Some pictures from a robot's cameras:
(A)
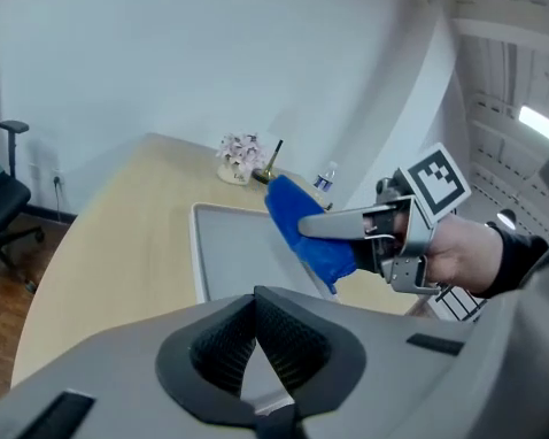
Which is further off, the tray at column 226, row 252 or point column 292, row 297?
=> the tray at column 226, row 252
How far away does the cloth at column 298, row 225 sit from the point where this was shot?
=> approx. 21.4 cm
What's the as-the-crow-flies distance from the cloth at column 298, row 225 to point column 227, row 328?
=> approx. 15.5 cm
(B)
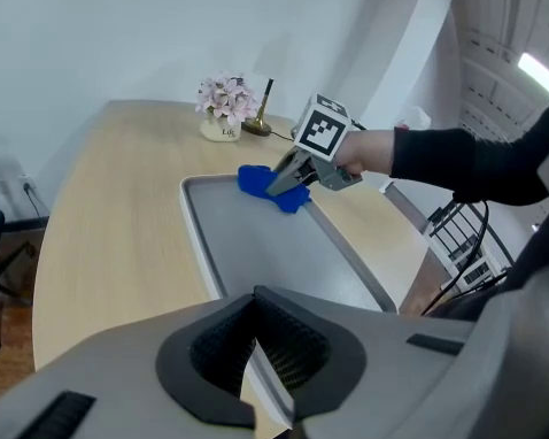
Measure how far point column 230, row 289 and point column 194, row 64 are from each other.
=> approx. 85.3 cm
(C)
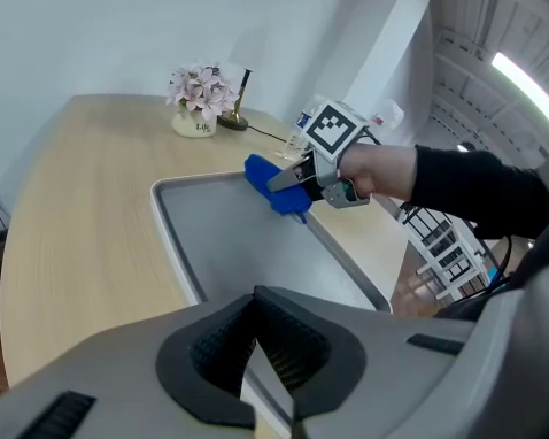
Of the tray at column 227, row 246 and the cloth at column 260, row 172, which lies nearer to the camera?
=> the tray
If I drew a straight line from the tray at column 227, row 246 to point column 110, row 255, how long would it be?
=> approx. 15.3 cm
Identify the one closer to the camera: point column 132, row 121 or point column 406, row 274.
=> point column 132, row 121
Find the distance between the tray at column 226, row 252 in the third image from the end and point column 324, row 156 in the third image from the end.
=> approx. 114.0 cm
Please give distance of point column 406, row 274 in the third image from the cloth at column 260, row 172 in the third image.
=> approx. 259.6 cm
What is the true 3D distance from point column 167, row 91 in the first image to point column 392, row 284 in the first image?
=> approx. 103.2 cm
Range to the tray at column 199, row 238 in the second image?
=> approx. 21.3 cm
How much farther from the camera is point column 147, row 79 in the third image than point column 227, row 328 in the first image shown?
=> 37.0 cm
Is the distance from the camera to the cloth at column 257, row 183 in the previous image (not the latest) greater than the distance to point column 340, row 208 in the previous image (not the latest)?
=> nope
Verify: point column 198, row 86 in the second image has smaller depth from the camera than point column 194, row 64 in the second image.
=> nope
